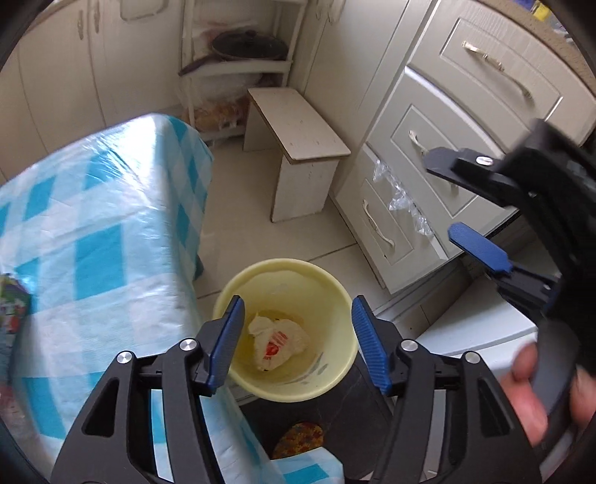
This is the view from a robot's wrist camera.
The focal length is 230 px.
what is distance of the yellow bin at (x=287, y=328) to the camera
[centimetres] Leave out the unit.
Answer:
46.4
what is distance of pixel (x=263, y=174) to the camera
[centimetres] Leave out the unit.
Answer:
77.6
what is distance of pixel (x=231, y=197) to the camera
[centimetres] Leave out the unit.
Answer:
70.1
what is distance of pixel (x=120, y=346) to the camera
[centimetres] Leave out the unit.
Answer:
10.7
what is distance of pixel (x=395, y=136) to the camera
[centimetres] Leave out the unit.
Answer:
40.8
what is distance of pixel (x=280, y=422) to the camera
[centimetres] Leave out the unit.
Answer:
42.3
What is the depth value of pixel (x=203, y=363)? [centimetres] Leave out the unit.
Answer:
6.9
